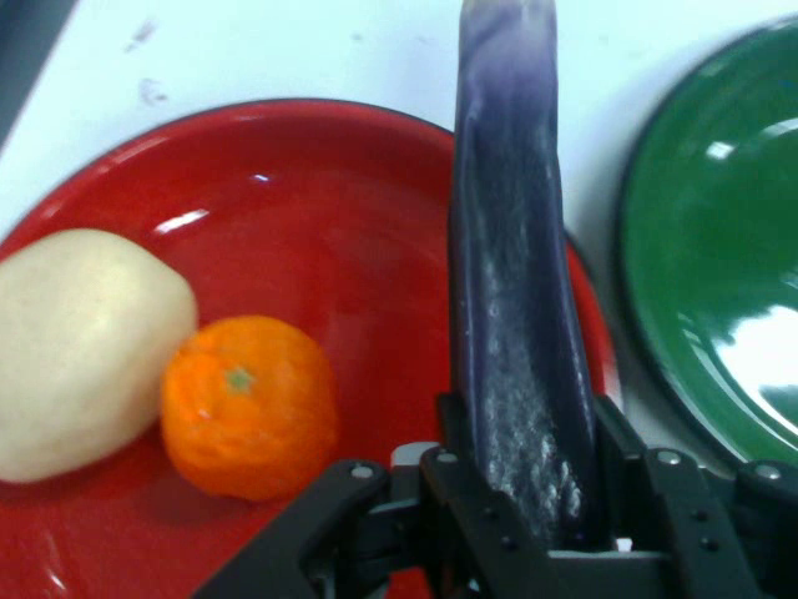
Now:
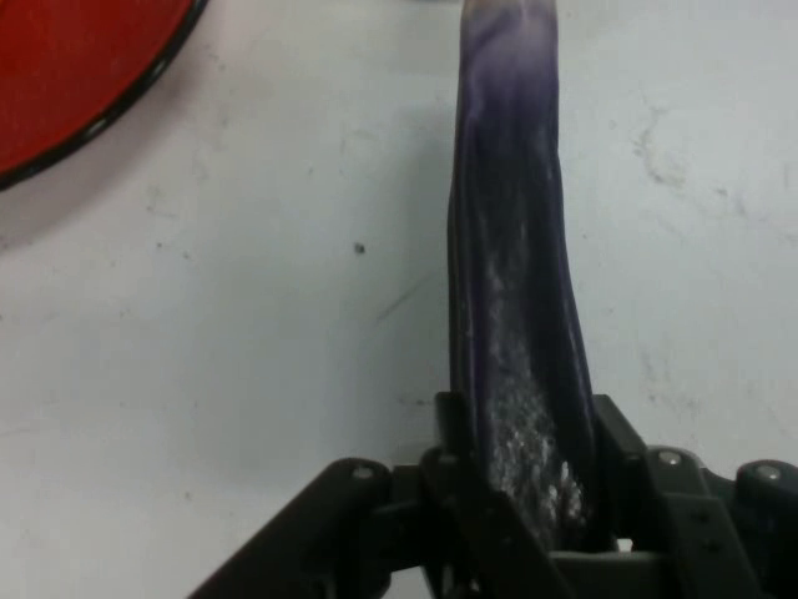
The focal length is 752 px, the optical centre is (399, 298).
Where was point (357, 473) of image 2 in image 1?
on the gripper
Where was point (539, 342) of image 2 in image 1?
moved
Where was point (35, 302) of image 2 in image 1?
out of view
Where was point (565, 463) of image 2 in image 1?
moved
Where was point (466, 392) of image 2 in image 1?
moved
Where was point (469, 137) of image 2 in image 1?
moved
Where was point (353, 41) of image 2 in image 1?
out of view
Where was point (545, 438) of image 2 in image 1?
moved
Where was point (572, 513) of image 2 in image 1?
moved
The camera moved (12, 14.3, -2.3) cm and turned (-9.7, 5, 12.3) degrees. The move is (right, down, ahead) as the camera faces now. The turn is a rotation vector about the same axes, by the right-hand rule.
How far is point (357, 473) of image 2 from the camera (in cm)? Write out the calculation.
Match in image 1: it moves with the camera, so can't triangulate
Depth ≈ 13.4 cm
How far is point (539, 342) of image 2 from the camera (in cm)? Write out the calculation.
Match in image 1: it moved, so can't triangulate
Depth ≈ 17.5 cm
